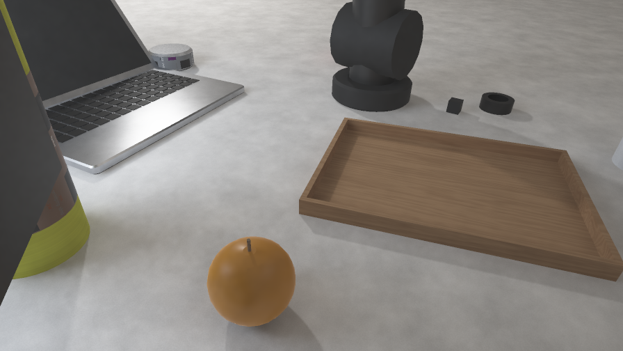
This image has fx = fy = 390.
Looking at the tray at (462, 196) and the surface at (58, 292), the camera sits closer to the surface at (58, 292).
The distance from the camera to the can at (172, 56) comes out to 73.6 cm.
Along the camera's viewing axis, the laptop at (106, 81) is 65.7 cm out.
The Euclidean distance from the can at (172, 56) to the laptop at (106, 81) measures 13.5 cm.
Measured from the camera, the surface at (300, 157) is 49.6 cm away.
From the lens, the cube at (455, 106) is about 61.4 cm away.
